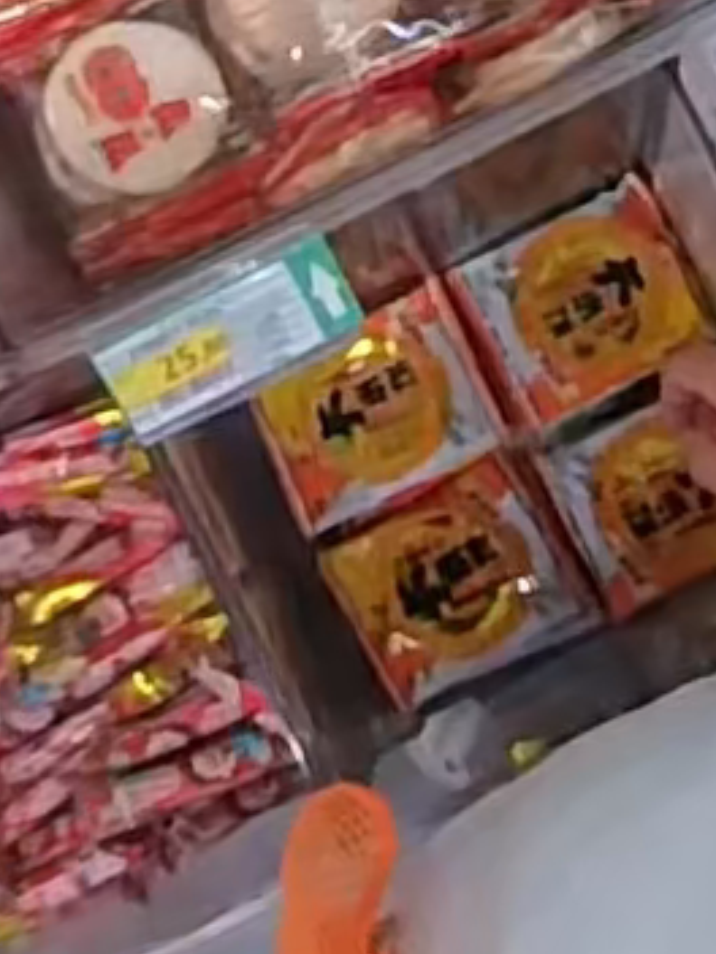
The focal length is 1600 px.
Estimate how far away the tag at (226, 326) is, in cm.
58.1
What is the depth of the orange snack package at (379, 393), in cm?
90.9
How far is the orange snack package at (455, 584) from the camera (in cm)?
91.1
